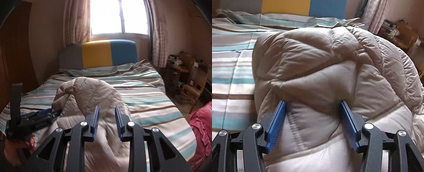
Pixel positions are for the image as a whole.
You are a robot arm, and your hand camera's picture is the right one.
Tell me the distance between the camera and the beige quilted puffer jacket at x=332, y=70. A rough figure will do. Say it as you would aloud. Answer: twelve centimetres
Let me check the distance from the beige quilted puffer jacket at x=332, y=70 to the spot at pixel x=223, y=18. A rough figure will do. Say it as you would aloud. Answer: eighty-nine centimetres
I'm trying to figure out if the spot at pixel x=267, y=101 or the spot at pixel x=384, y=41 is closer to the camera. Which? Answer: the spot at pixel x=267, y=101
